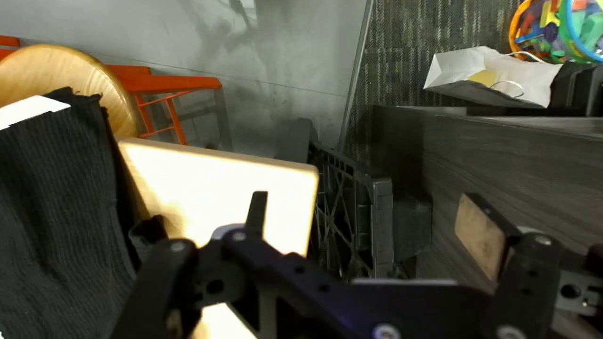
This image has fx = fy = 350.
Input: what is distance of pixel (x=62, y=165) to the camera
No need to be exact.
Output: approx. 365 mm
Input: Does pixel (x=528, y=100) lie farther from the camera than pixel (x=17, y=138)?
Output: yes
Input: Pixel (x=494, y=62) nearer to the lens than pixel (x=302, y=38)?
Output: yes
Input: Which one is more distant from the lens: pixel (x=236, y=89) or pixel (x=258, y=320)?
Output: pixel (x=236, y=89)
